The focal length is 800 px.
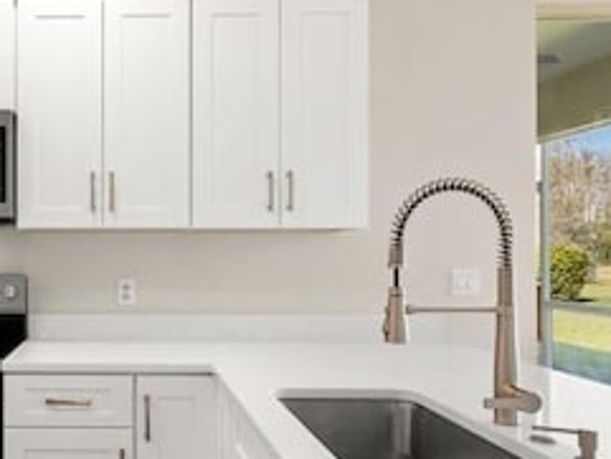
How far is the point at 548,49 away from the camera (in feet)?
13.7

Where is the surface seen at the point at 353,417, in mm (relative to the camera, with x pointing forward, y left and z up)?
(2112, -109, -477)

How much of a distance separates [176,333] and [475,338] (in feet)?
3.94

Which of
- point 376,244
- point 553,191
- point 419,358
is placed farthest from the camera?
point 553,191

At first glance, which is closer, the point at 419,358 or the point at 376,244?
the point at 419,358

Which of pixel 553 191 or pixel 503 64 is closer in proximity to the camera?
pixel 503 64

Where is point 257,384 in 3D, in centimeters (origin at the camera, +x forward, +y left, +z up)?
(218, 14, -42)

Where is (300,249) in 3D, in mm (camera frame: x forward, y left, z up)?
(3395, 38, -85)

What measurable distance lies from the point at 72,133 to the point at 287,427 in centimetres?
171

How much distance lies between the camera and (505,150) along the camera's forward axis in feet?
11.6

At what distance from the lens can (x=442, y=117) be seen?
3.49 meters

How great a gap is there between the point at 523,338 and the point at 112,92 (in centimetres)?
192

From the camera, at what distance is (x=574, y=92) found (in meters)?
4.24

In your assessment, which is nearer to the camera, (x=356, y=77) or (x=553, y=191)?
(x=356, y=77)

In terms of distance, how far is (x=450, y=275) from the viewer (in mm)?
3483

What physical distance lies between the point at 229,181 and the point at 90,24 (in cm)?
79

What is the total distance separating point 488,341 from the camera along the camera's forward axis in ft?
11.5

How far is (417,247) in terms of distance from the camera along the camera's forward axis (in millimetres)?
3465

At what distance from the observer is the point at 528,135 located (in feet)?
11.6

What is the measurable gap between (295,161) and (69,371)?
1.16 meters

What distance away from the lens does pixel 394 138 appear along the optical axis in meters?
3.45

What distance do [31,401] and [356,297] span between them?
1.43 meters

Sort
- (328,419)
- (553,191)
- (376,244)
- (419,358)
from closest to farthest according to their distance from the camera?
1. (328,419)
2. (419,358)
3. (376,244)
4. (553,191)
